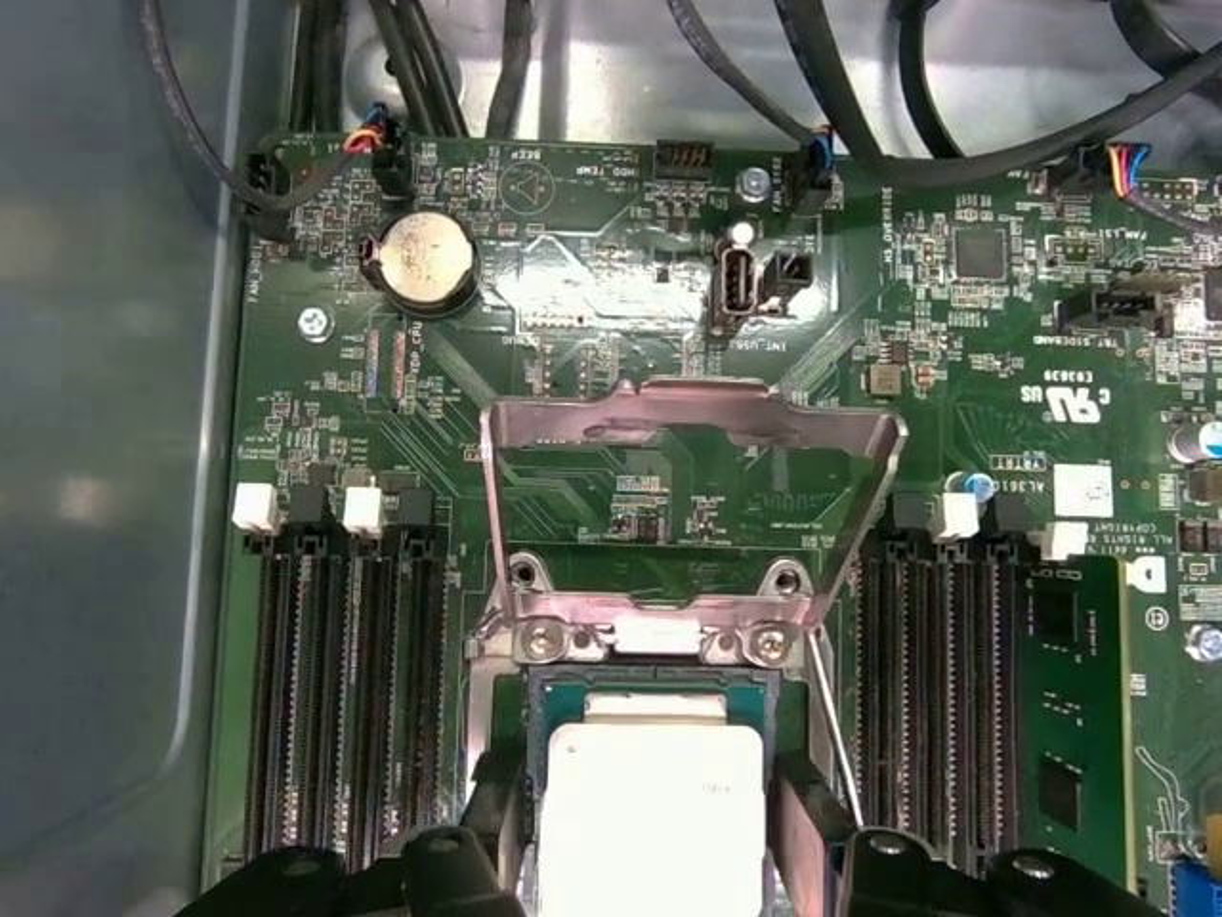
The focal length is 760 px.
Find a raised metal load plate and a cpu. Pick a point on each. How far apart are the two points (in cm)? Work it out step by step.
Raised metal load plate: at (688, 497), depth ≈ 16.2 cm
Cpu: at (650, 791), depth ≈ 14.8 cm
Difference in the image plane ≈ 5.8 cm
Depth difference = 16.2 − 14.8 = 1.4 cm
Straight-line distance = √(difference in the image plane² + depth difference²) = √(5.8² + 1.4²) = 6.0 cm
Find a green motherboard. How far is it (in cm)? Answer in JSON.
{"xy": [631, 344], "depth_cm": 16.5}
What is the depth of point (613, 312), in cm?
16.6
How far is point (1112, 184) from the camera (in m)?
0.157
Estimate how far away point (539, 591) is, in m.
0.155
